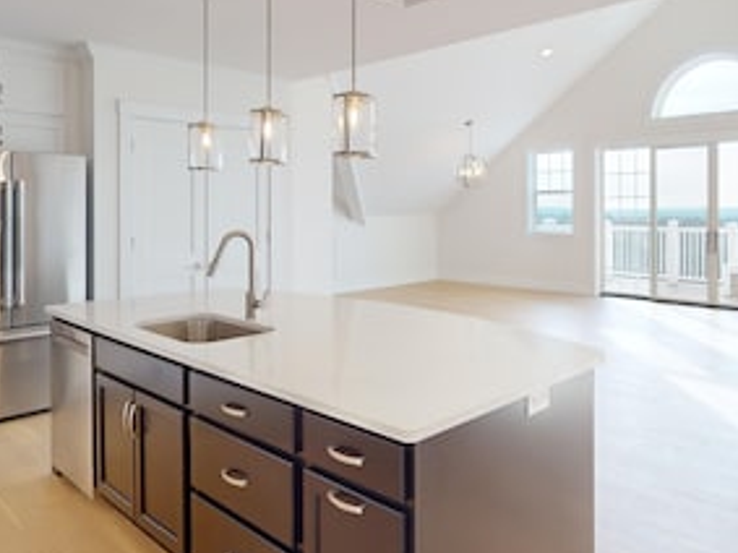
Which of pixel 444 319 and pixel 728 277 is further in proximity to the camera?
pixel 728 277

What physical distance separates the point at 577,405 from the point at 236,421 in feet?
3.52

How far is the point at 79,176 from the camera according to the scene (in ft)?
14.6

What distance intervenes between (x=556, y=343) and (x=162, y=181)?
3.64 meters

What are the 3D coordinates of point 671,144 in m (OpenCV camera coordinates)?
(3.84, -1.66, 7.41)

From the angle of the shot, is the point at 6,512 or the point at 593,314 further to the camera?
the point at 593,314

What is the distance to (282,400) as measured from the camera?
1.87 metres

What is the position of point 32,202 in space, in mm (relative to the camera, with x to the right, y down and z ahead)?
(-2085, -506, 4313)

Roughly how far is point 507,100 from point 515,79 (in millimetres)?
444

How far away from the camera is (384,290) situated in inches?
371

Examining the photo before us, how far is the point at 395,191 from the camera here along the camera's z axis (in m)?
9.02

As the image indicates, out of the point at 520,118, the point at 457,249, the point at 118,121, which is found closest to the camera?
the point at 118,121

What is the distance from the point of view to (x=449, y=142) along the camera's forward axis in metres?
8.52

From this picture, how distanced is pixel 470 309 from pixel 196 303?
16.1 feet

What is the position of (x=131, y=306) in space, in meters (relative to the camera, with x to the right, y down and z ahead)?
(-1.11, 0.12, 3.28)

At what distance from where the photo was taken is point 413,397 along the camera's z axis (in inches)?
65.5

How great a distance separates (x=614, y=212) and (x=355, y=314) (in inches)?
265

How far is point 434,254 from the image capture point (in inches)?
412

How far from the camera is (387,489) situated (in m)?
1.59

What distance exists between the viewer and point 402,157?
832 cm

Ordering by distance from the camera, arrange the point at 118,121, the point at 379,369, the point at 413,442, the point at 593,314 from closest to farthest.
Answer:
the point at 413,442, the point at 379,369, the point at 118,121, the point at 593,314

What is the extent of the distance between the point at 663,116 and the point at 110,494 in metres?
7.24

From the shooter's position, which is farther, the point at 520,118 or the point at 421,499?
the point at 520,118
